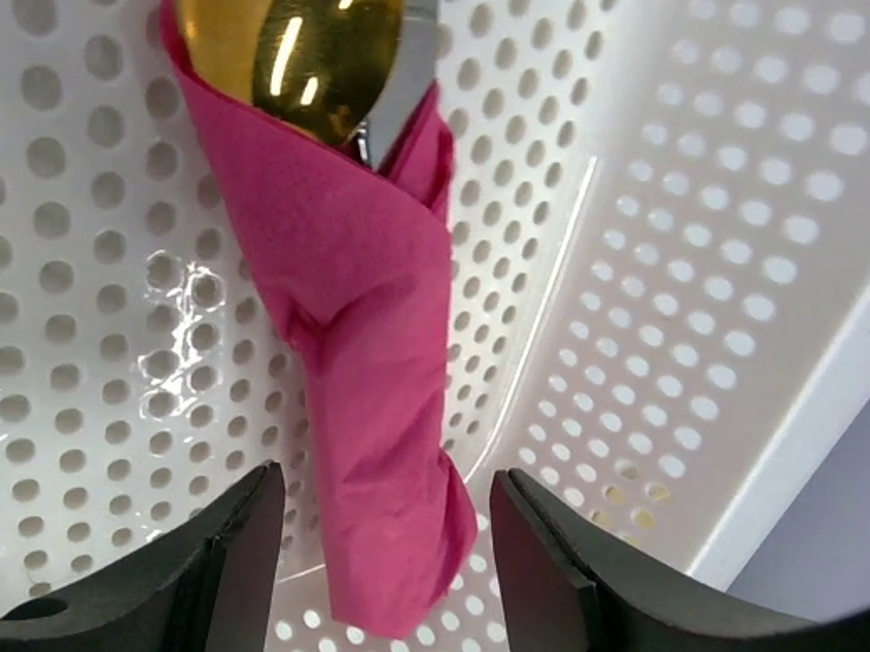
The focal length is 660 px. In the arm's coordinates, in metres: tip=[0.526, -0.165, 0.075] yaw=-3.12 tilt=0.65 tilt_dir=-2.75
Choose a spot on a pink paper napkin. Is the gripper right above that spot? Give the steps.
Pink paper napkin: pixel (344, 243)
Going straight down, the gripper lands at: (326, 419)
Offset right in the image ≈ 0.008 m
Offset up in the image ≈ 0.045 m
Image right, in the arm's axes = (cos(yaw), sin(yaw)) = (cos(-3.12), sin(-3.12)) = (-1.000, -0.022)
Image up, in the arm's axes = (-sin(yaw), cos(yaw)) = (0.022, -1.000)
Move = offset right * image right + offset up * image up = 0.008 * (-1.000, -0.022) + 0.045 * (0.022, -1.000) = (-0.007, -0.045) m
Target = tip + move = (0.526, -0.165) + (-0.007, -0.045) = (0.519, -0.210) m
Distance to move = sqrt((-0.007)^2 + (-0.045)^2) = 0.046 m
Lined up (within 0.02 m)? 0.046 >= 0.02, so no
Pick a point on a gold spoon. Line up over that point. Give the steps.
Gold spoon: pixel (307, 59)
Going straight down, the gripper lands at: (326, 419)
Offset right in the image ≈ 0.006 m, ignoring height (the point only appears left of the landing spot because of the viewpoint)
Offset up in the image ≈ 0.081 m
Image right, in the arm's axes = (cos(yaw), sin(yaw)) = (cos(-3.12), sin(-3.12)) = (-1.000, -0.022)
Image up, in the arm's axes = (-sin(yaw), cos(yaw)) = (0.022, -1.000)
Move = offset right * image right + offset up * image up = 0.006 * (-1.000, -0.022) + 0.081 * (0.022, -1.000) = (-0.004, -0.081) m
Target = tip + move = (0.526, -0.165) + (-0.004, -0.081) = (0.522, -0.246) m
Distance to move = sqrt((-0.004)^2 + (-0.081)^2) = 0.081 m
Lined up to begin with (within 0.02 m)? 0.081 >= 0.02, so no
